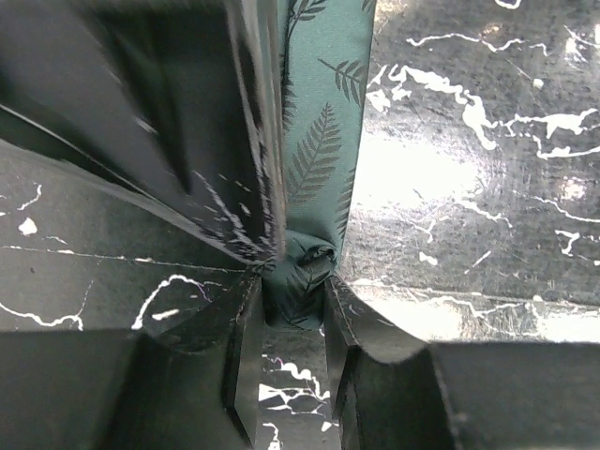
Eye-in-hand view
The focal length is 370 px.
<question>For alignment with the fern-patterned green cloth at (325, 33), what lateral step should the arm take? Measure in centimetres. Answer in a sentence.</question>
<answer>Laterally, the fern-patterned green cloth at (325, 33) lies away from the gripper tips by 1.1 centimetres right.</answer>
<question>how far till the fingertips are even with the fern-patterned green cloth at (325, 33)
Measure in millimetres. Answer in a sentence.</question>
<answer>Along where the gripper points, the separation between its tips and the fern-patterned green cloth at (325, 33) is 62 millimetres.</answer>
